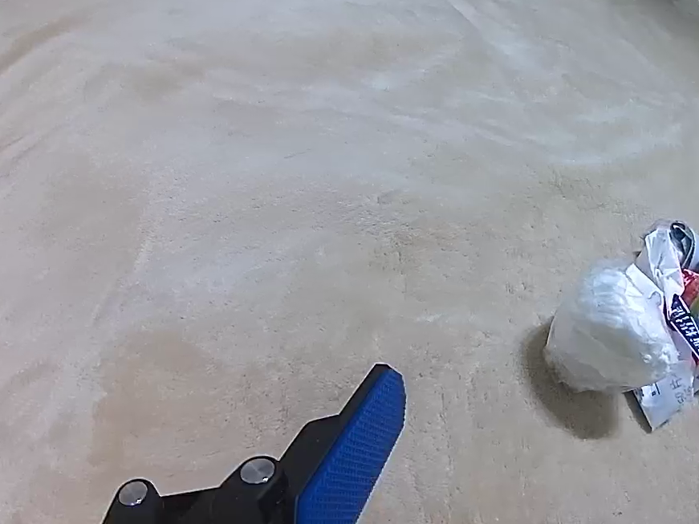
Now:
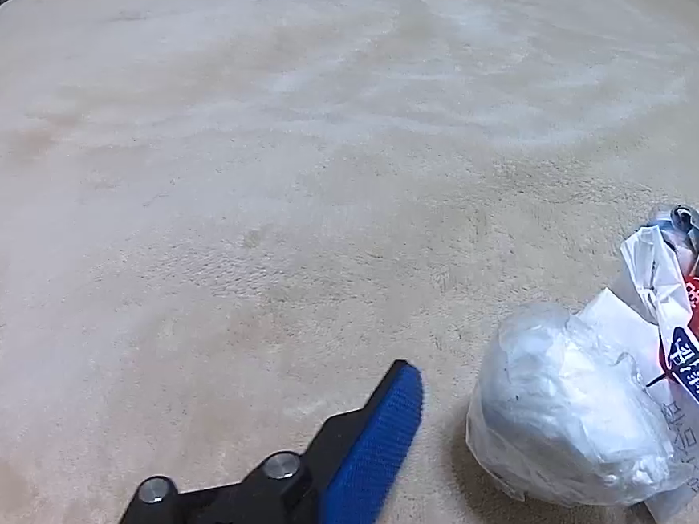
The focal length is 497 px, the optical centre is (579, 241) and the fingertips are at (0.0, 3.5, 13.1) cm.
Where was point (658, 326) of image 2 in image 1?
[663, 292]
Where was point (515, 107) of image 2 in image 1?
[558, 133]
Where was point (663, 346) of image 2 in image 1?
[665, 304]
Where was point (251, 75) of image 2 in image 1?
[353, 70]
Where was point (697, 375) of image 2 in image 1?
[686, 325]
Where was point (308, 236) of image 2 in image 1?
[429, 204]
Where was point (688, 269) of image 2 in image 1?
[681, 262]
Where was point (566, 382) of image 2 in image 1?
[628, 298]
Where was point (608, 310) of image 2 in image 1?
[633, 278]
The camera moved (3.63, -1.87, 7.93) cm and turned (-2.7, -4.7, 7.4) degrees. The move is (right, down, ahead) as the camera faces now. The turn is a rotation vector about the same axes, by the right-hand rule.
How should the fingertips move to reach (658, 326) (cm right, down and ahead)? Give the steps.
Match in image 1: (663, 292)
Lens distortion: small
With the camera's turn undone = (663, 292) rotated by (2.7, 4.7, -7.4) degrees = (710, 255)
Parallax in y = 255 - 326 = -71 px
Pixels from centre = 255 - 241 = 14 px
Depth = (focal length * move down - pixels from centre * move ahead) / parallax = (497 * (-1.87) - 14 * 7.93) / (-71) = (-929.39 - 111.02) / (-71) = -1040.41 / (-71) = 14.7 cm
Right of the camera = (x - centre x) * depth / focal length = (658 - 579) * 14.7 / 497 = 2.3 cm
Down from the camera = (y - centre y) * depth / focal length = (326 - 241) * 14.7 / 497 = 2.5 cm
From the fingertips = (right, down, depth) - fingertips = (2.3, 2.5, 14.7) - (0.0, 3.5, 13.1) = (2.3, -1.0, 1.6) cm
Is that point where the fingertips would close? no
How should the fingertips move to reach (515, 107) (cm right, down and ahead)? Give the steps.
Match in image 1: (558, 133)
Lens distortion: small
With the camera's turn undone = (558, 133) rotated by (2.7, 4.7, -7.4) degrees = (583, 109)
Parallax in x = 583 - 515 = 68 px
Pixels from centre = 583 - 579 = 4 px
Depth = (focal length * move right - pixels from centre * move ahead) / parallax = (497 * 3.63 - 4 * 7.93) / 68 = (1804.11 - 31.72) / 68 = 1772.39 / 68 = 26.1 cm
Right of the camera ≈ -3.4 cm
Down from the camera ≈ -7.2 cm
From the fingertips = (right, down, depth) - fingertips = (-3.4, -7.2, 26.1) - (0.0, 3.5, 13.1) = (-3.4, -10.7, 13.0) cm
Is that point where the fingertips would close? no
